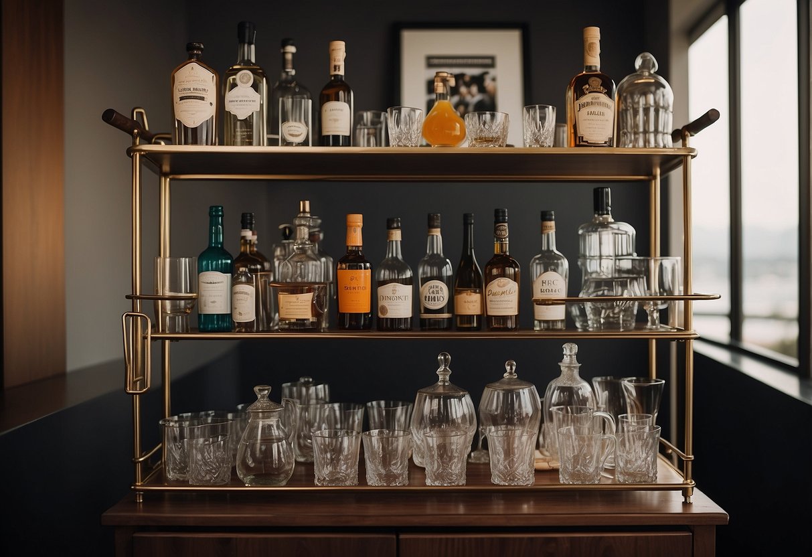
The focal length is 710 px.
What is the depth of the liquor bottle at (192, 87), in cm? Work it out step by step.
Edge pixels: (194, 42), (194, 145)
Physical size ≈ 20.7 cm
Size in the image = 145 - 42 = 103 px
Depth = focal length × physical size / size in the image = 710 × 20.7 / 103 = 142.7 cm
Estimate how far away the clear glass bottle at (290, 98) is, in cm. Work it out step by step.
Edge pixels: (290, 38), (290, 145)
Physical size ≈ 22.5 cm
Size in the image = 145 - 38 = 107 px
Depth = focal length × physical size / size in the image = 710 × 22.5 / 107 = 149.3 cm
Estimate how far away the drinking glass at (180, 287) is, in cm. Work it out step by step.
Edge pixels: (175, 257), (175, 332)
Physical size ≈ 15.6 cm
Size in the image = 332 - 257 = 75 px
Depth = focal length × physical size / size in the image = 710 × 15.6 / 75 = 147.7 cm
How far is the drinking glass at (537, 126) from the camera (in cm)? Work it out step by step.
Edge pixels: (539, 104), (539, 148)
Physical size ≈ 9.1 cm
Size in the image = 148 - 104 = 44 px
Depth = focal length × physical size / size in the image = 710 × 9.1 / 44 = 146.8 cm
